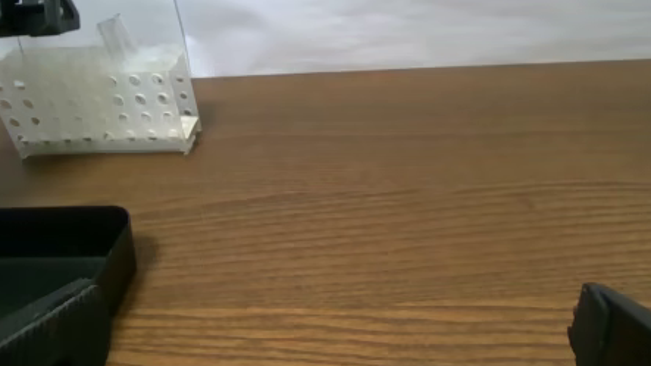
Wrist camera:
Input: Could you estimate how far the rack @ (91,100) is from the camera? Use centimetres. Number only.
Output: 45.7
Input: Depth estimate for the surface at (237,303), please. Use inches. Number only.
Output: 12.6
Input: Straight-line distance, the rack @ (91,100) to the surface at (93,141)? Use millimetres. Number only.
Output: 48
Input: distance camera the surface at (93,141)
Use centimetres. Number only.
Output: 48.6
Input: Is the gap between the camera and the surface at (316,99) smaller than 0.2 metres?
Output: no
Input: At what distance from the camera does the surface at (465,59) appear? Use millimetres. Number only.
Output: 610
